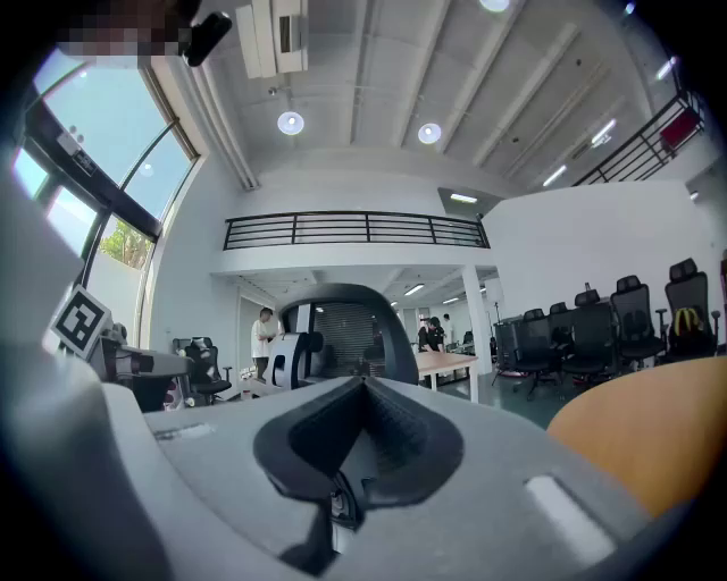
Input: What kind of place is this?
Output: It is a high-ceilinged indoor workspace with an upper level.
Input: Can you tell me which is farther away, pixel column 500, row 175 or pixel column 354, row 242?
Output: pixel column 500, row 175
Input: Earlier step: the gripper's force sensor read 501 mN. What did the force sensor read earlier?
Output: The force sensor read 501 mN.
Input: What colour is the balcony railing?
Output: Black
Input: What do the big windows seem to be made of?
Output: They seem to be made of glass panes in dark frames.
Input: Who is nearer to the camera, the desk located at column 448, row 363 or pixel column 298, row 247?
Output: the desk located at column 448, row 363
Input: Tell me how far into the scene pixel column 350, row 244 sits, measured from the camera. Give it in meters.
Output: ~3.04 metres
Input: depth of pixel column 261, row 246
Give it in meters.
Output: ~2.82 metres
